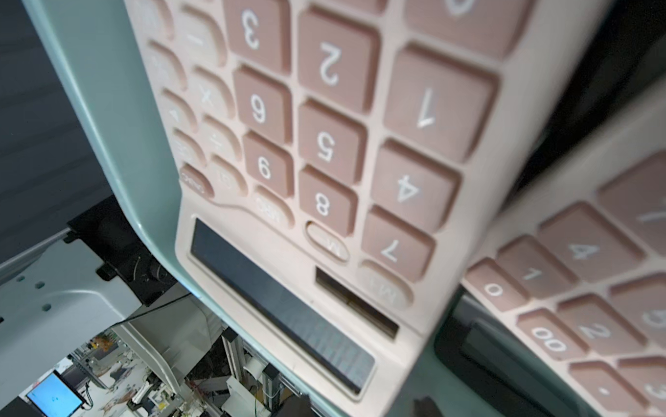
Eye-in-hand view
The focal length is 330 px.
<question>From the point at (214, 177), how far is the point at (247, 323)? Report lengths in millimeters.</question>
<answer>About 61 mm</answer>
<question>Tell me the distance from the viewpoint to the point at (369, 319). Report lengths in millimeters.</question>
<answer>About 102 mm</answer>
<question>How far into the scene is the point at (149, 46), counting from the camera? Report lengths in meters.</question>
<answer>About 0.10 m</answer>
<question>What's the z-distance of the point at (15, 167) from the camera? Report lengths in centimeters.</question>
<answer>About 49 cm</answer>
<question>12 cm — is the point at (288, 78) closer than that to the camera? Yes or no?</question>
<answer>Yes</answer>
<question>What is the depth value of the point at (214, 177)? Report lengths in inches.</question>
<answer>About 5 in</answer>
